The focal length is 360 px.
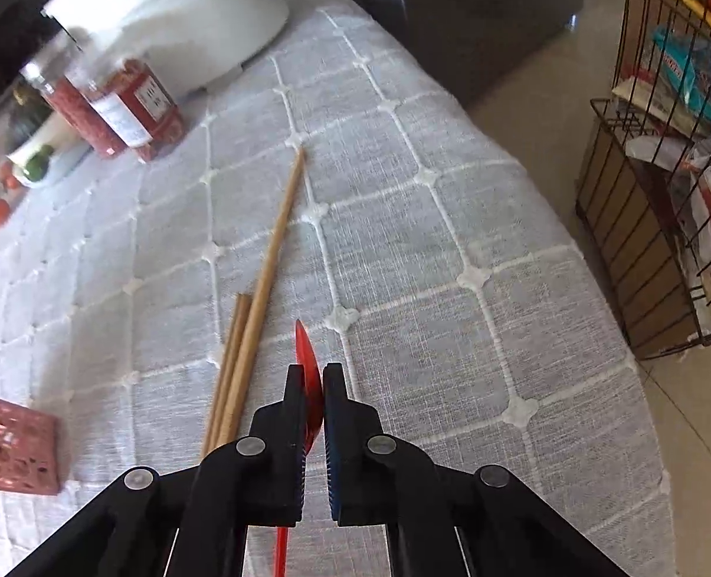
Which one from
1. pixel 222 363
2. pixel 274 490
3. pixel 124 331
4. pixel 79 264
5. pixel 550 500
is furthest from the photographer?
pixel 79 264

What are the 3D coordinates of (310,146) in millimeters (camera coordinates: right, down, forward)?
(-30, -99, 239)

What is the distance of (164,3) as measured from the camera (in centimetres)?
19.8

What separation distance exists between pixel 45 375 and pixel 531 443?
34.6 cm

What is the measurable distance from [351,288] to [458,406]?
8.2 centimetres

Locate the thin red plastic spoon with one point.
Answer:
[306,357]

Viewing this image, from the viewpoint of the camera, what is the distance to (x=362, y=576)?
131 millimetres

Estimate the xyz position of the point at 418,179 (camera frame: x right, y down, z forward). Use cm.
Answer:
(3.8, -6.5, 21.0)

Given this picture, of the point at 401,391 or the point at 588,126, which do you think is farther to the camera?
the point at 588,126

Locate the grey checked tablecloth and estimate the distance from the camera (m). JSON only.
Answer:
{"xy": [433, 234], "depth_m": 0.194}

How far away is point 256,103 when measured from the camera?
0.898 ft

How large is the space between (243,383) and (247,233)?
9.6 cm

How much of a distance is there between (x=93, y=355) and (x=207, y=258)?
4.63 inches

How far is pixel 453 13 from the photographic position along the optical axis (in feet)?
1.329

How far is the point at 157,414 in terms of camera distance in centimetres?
18.6

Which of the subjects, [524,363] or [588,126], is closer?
[524,363]

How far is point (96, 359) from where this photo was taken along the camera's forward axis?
0.211 metres

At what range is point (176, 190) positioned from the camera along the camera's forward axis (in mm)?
255

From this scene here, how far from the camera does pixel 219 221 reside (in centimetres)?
23.2
